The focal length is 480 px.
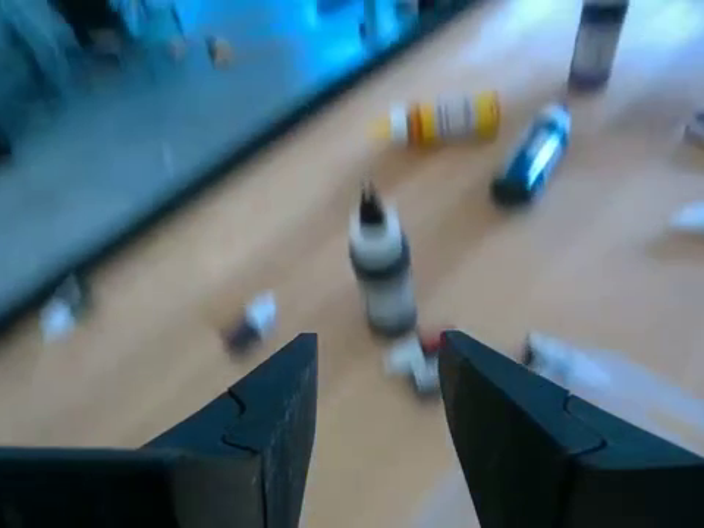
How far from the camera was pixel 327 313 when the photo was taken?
13.68 inches

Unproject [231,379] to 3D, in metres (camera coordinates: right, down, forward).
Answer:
(-0.085, 0.080, 0.324)

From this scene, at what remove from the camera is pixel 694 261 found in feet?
1.078

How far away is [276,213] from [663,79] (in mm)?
380

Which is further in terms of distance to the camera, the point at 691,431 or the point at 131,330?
the point at 131,330

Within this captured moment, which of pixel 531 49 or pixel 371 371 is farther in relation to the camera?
pixel 531 49

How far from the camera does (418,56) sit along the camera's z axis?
563 millimetres

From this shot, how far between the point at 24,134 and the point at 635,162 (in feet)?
10.265

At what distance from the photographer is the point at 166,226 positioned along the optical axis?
1.440 feet

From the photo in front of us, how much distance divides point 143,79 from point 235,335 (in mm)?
2979

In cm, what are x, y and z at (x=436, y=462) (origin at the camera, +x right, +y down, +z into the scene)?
(4.7, 11.2, 27.0)

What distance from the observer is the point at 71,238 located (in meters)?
1.932

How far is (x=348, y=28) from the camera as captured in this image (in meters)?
2.786

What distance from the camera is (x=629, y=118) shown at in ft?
1.416

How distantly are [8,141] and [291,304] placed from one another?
3.039 meters

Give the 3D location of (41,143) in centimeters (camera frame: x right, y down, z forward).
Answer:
(-171.9, -67.0, 250.6)

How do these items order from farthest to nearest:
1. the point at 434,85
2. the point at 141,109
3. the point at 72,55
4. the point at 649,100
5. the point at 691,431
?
1. the point at 72,55
2. the point at 141,109
3. the point at 434,85
4. the point at 649,100
5. the point at 691,431

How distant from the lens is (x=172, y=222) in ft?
1.452

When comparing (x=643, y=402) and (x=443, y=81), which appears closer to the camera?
(x=643, y=402)

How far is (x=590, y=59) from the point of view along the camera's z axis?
44.2cm

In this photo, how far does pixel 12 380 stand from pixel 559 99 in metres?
0.537

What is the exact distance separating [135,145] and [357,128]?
2.189 meters

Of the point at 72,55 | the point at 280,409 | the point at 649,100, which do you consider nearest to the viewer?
the point at 280,409
